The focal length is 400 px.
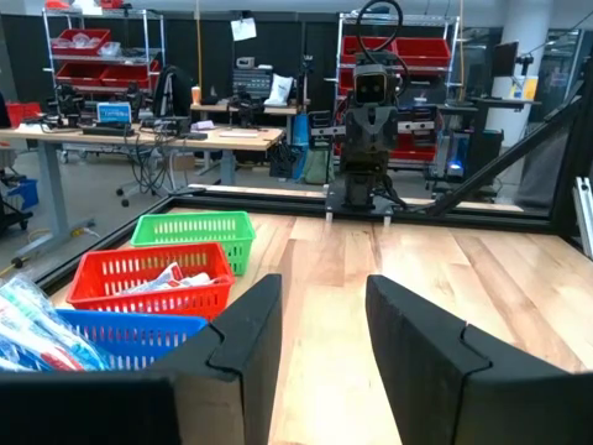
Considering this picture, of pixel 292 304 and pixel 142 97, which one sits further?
pixel 142 97

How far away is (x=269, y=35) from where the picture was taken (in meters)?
4.33

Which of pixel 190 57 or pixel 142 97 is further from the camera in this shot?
pixel 190 57

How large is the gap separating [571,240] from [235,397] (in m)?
0.81

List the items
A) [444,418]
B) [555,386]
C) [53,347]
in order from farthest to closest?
[53,347]
[444,418]
[555,386]

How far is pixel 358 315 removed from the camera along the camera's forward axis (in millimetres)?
449

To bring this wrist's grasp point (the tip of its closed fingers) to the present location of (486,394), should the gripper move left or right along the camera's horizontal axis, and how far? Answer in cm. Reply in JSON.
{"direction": "right", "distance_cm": 1.7}

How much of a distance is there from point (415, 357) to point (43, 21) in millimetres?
5801

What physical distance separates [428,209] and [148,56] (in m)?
4.63

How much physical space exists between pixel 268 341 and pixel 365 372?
30.6 cm

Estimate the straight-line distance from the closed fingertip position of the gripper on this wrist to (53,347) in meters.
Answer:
0.25

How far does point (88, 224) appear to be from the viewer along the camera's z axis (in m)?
3.01

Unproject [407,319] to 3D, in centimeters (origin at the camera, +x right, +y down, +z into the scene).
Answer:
(2.1, 1.9, 7.8)

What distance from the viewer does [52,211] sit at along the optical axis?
2.68 meters

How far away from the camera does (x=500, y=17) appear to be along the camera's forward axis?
4210 mm

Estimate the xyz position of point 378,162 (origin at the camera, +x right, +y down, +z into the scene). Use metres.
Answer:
(0.146, -0.107, 0.719)

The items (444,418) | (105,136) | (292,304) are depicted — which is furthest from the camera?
(105,136)

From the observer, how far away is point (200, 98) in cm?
446.3

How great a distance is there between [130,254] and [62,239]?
105.55 inches

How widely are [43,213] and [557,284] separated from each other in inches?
135.40

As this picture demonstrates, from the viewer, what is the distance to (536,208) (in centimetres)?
82.4

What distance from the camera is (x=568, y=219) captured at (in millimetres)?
705

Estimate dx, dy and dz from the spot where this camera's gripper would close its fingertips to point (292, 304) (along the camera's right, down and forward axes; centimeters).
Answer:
(-1.4, 7.6, 35.6)

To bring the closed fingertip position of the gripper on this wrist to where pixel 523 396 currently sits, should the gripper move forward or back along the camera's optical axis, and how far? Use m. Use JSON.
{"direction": "back", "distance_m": 0.064}

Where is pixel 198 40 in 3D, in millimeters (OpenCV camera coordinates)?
(-1088, -2013, 4401)

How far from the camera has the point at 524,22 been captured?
163.18 inches

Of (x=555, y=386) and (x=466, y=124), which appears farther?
(x=466, y=124)
